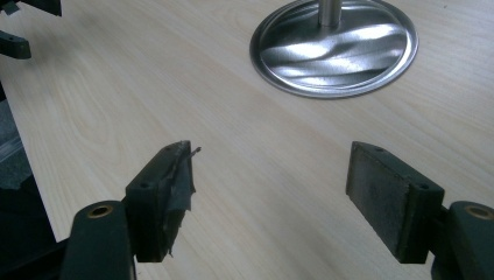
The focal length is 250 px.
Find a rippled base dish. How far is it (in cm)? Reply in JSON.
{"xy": [333, 49], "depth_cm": 22.1}
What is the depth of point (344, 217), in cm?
15.6
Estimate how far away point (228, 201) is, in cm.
17.6
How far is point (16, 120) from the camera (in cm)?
26.8
